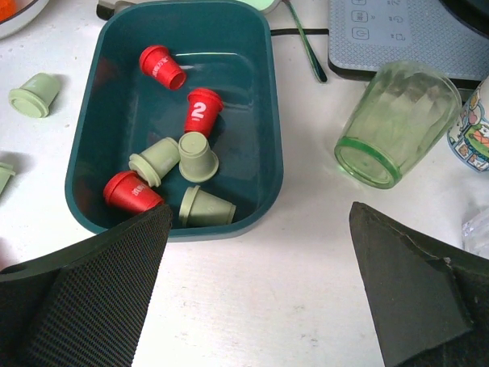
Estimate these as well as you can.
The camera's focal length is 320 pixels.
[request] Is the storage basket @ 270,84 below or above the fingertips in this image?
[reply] above
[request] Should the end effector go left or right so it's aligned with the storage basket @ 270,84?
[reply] right
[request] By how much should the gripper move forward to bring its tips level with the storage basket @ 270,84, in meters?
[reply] 0.153m
